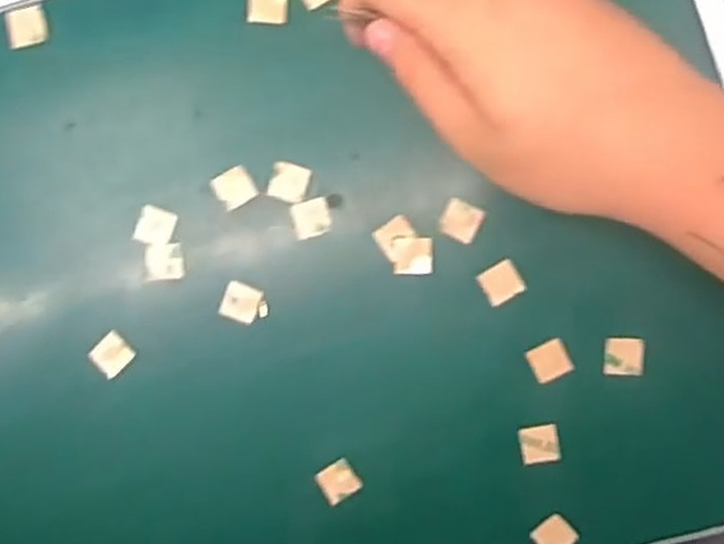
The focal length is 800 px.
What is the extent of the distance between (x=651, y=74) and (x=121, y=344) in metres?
0.253

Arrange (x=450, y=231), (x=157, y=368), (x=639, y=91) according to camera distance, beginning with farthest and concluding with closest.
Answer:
(x=157, y=368)
(x=450, y=231)
(x=639, y=91)

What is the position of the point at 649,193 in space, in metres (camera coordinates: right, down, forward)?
(0.093, -0.026, 0.249)

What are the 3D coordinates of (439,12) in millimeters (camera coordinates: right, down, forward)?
(25, -83, 251)

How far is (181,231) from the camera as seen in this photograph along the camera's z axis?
362 millimetres

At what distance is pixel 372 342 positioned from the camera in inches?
13.92

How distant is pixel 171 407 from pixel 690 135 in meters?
0.250

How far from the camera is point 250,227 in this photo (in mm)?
354

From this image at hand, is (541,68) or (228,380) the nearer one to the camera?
(541,68)

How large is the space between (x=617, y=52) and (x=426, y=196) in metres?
0.116

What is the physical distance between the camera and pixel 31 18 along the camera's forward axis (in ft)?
1.181

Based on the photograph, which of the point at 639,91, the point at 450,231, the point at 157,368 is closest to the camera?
the point at 639,91

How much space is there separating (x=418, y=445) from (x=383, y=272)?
0.080 metres

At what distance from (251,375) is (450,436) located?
9.2 centimetres

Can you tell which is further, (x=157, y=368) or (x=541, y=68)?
(x=157, y=368)

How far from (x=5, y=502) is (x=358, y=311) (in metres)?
0.176

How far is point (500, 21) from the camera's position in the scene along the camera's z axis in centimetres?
24.4

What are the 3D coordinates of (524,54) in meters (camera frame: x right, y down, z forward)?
(0.051, -0.068, 0.244)

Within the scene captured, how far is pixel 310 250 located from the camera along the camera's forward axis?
352 mm

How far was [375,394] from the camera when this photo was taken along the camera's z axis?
14.09 inches

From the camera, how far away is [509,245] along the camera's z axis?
1.097 feet

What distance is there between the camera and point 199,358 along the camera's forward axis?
1.201ft

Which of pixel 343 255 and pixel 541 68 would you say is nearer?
pixel 541 68
